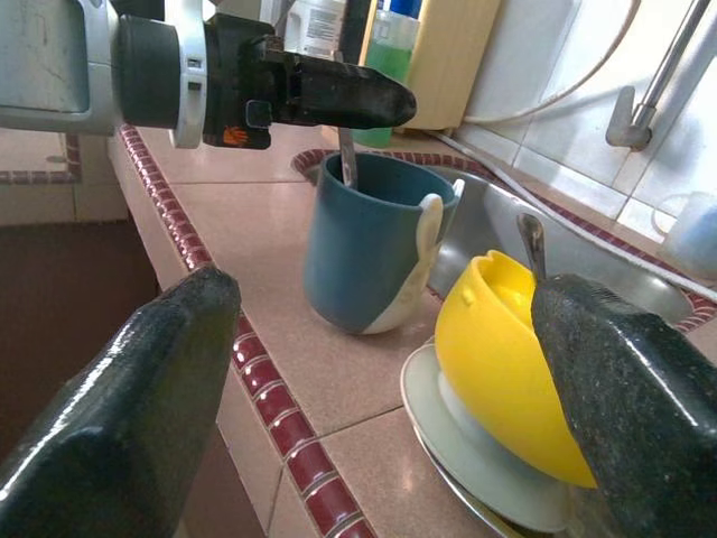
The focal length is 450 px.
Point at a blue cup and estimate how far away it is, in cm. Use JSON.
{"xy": [376, 234], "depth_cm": 23.9}
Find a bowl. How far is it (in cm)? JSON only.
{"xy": [491, 359], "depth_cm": 16.6}
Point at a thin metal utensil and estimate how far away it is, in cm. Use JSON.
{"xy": [529, 224], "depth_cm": 28.6}
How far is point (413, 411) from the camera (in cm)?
19.6
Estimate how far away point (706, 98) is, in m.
0.537
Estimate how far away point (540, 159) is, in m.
0.719
